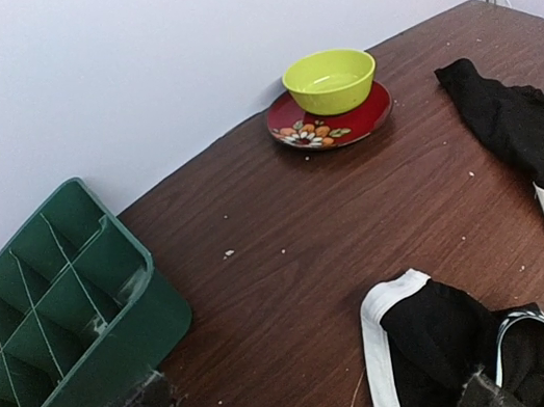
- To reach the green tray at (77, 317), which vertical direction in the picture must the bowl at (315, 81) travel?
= down
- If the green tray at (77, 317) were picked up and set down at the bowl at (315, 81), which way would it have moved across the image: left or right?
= right
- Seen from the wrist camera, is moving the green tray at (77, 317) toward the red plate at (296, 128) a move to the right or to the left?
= right
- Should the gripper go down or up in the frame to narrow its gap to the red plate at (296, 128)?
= up
